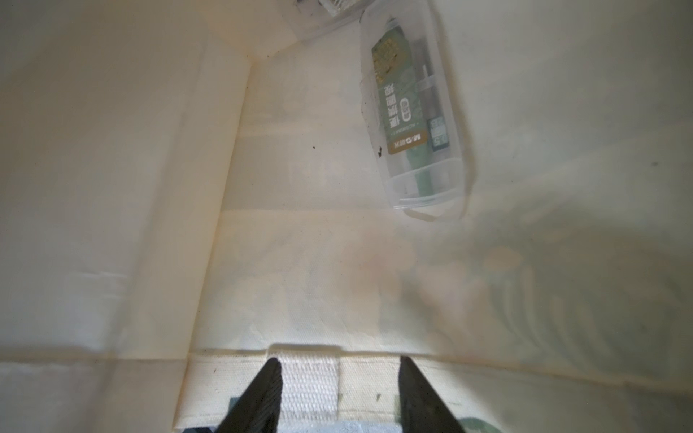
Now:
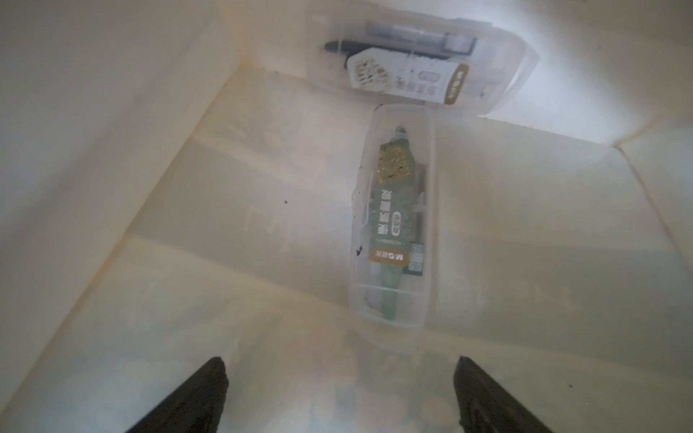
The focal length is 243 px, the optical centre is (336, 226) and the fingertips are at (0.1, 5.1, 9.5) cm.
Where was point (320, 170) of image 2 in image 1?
[334, 108]
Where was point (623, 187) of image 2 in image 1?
out of view
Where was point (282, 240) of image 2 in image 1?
[319, 177]
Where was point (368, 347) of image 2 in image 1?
[419, 232]
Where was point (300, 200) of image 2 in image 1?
[325, 140]
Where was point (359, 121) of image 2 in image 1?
[353, 42]
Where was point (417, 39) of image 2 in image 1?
out of view
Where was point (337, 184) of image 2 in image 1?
[352, 111]
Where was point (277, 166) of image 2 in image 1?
[300, 124]
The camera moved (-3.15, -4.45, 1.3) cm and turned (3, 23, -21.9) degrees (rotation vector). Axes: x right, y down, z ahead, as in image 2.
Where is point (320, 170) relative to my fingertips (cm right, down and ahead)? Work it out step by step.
In image 1: (334, 108)
Lens distortion: small
With the camera's turn undone = (334, 108) rotated by (-3, -23, 21.9) degrees = (280, 107)
Disparity in y = 107 − 170 = -63 px
Pixels from centre = 107 − 226 = -119 px
Depth = (focal length × move down − pixels from centre × move ahead) / disparity = (243 × (-4.45) − (-119) × 1.3) / (-63) = (-1081.35 − (-154.7)) / (-63) = -926.65 / (-63) = 14.7 cm
Right of the camera ≈ -1.0 cm
Down from the camera ≈ -3.2 cm
Offset = (right, down, depth) − fingertips = (-1.0, -3.2, 14.7) − (0.1, 5.1, 9.5) = (-1.1, -8.3, 5.2) cm
Between the fingers? no
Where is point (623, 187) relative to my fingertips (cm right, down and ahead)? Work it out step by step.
In image 1: out of view, so can't triangulate
Estimated depth ≈ 15.6 cm
Right of the camera = (x − centre x) × depth / focal length = (623 − 336) × 15.6 / 243 = 18.4 cm
Down from the camera = (y − centre y) × depth / focal length = (187 − 226) × 15.6 / 243 = -2.5 cm
Offset = (right, down, depth) − fingertips = (18.4, -2.5, 15.6) − (0.1, 5.1, 9.5) = (18.3, -7.6, 6.1) cm
Between the fingers? no
